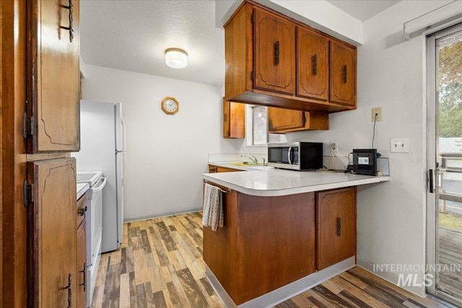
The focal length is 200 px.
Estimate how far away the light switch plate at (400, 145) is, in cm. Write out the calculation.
Endpoints: (390, 145), (409, 145)
Actual size ≈ 16.2 cm
Size in pixels = 409 - 390 = 19 px
Distance from the camera = focal length × actual size / size in pixels = 200 × 16.2 / 19 = 170.5 cm
